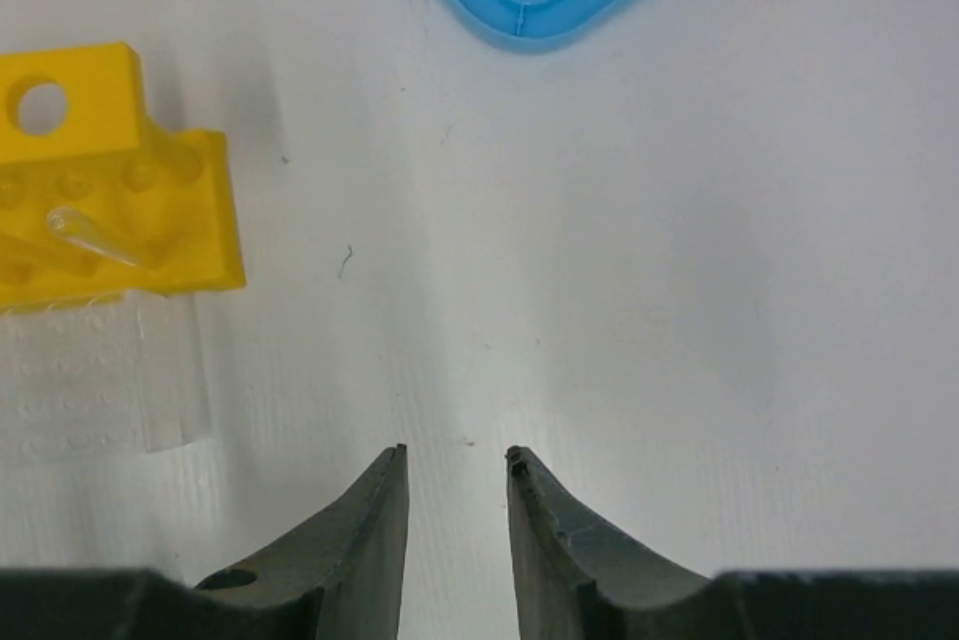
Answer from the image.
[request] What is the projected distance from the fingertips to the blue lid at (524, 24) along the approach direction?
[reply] The blue lid at (524, 24) is 25.8 cm ahead.
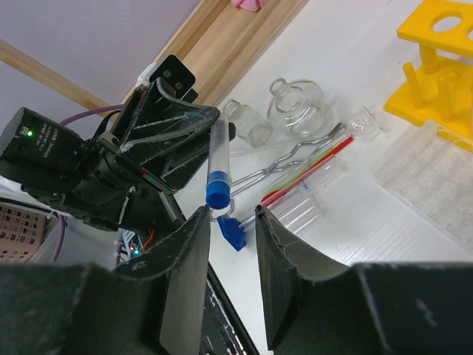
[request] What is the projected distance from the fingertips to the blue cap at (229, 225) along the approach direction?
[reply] The blue cap at (229, 225) is 10.4 cm ahead.
